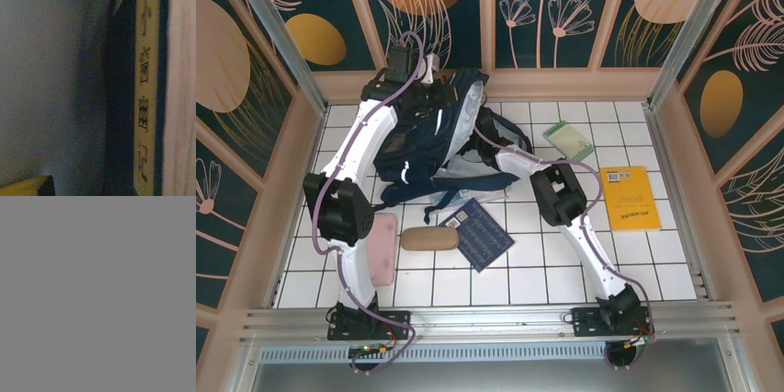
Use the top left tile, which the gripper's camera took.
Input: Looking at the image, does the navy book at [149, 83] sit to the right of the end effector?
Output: Yep.
